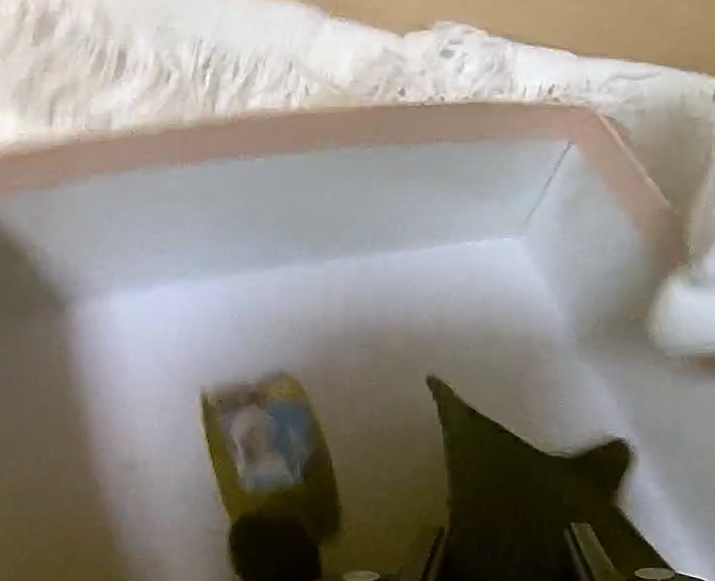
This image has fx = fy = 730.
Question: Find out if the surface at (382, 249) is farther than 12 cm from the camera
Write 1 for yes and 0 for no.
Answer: 1

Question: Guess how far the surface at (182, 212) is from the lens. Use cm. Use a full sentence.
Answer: The surface at (182, 212) sits 19.4 cm from the camera.

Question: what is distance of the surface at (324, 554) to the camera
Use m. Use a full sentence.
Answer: The distance between the lens and the surface at (324, 554) is 0.173 m.

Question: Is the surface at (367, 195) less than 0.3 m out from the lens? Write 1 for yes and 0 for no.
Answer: 1

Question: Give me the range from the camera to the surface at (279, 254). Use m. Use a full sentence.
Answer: From the viewpoint of this photo, the surface at (279, 254) is 0.222 m away.

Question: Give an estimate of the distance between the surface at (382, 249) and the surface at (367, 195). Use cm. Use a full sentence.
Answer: A straight line from the surface at (382, 249) to the surface at (367, 195) would be 2.6 cm long.

